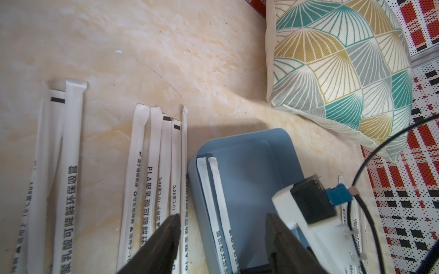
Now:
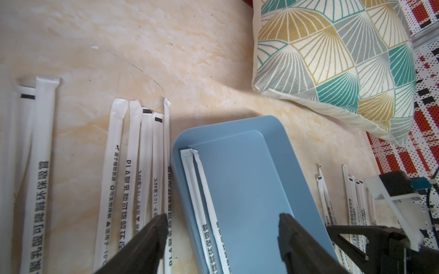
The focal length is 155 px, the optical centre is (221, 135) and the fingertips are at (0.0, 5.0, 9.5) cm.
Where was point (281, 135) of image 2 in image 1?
[288, 147]
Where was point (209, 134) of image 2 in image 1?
[225, 144]
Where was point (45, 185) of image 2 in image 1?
[75, 190]
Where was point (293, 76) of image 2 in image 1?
[307, 95]
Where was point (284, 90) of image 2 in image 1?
[296, 106]
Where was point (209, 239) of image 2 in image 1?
[222, 245]
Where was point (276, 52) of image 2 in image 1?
[292, 71]
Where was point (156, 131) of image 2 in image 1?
[175, 139]
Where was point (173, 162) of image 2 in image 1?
[190, 170]
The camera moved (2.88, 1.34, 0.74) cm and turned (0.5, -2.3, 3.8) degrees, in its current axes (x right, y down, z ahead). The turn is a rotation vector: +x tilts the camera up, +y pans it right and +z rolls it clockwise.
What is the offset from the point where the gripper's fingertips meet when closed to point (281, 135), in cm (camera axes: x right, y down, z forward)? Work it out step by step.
Same point in image 1: (288, 147)
Lens distortion: small
Corrected for the turn = (288, 147) rotated by (-0.5, 2.3, -3.8) degrees = (296, 144)
Parallax in x = 296 - 281 = 15 px
Pixels from centre = 296 - 221 = 75 px
Depth = (focal length × move right - pixels from centre × move ahead) / parallax = (155 × 2.88 - 75 × 0.74) / 15 = (446.4 - 55.5) / 15 = 390.9 / 15 = 26.1 cm
Right of the camera = (x - centre x) × depth / focal length = (281 - 221) × 26.1 / 155 = 10.1 cm
Down from the camera = (y - centre y) × depth / focal length = (135 - 135) × 26.1 / 155 = 0.0 cm
Offset = (right, down, depth) - fingertips = (10.1, 0.0, 26.1) - (0.0, 5.0, 9.5) = (10.1, -5.0, 16.6) cm
Between the fingers? no
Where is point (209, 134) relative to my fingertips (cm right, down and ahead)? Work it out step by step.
Same point in image 1: (225, 144)
Lens distortion: small
Corrected for the turn = (225, 144) rotated by (-0.5, 2.3, -3.8) degrees = (232, 145)
Parallax in x = 232 - 209 = 23 px
Pixels from centre = 232 - 221 = 11 px
Depth = (focal length × move right - pixels from centre × move ahead) / parallax = (155 × 2.88 - 11 × 0.74) / 23 = (446.4 - 8.14) / 23 = 438.26 / 23 = 19.1 cm
Right of the camera = (x - centre x) × depth / focal length = (209 - 221) × 19.1 / 155 = -1.5 cm
Down from the camera = (y - centre y) × depth / focal length = (134 - 135) × 19.1 / 155 = -0.1 cm
Offset = (right, down, depth) - fingertips = (-1.5, -0.1, 19.1) - (0.0, 5.0, 9.5) = (-1.5, -5.1, 9.6) cm
Between the fingers? no
